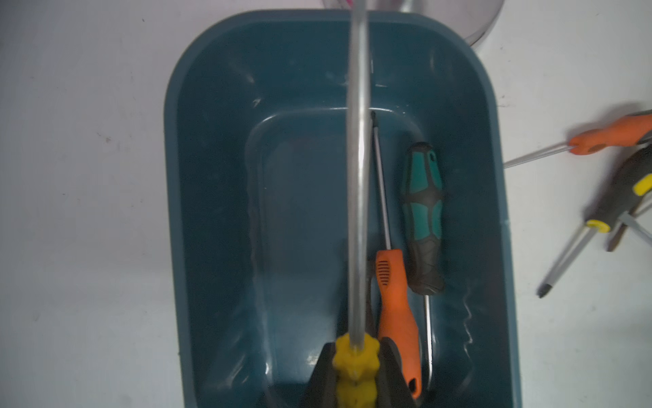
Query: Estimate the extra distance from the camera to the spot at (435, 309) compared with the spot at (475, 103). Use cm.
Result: 4.6 centimeters
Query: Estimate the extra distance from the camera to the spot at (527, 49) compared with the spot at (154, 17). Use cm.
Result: 3.3 centimeters
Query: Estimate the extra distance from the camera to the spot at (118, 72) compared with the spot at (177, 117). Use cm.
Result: 6.6 centimeters
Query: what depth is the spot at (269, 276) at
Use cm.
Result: 16.9 centimeters
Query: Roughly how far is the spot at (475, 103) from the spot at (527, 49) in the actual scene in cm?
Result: 14.4 centimeters
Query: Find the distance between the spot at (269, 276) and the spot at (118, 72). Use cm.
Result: 18.0 centimeters
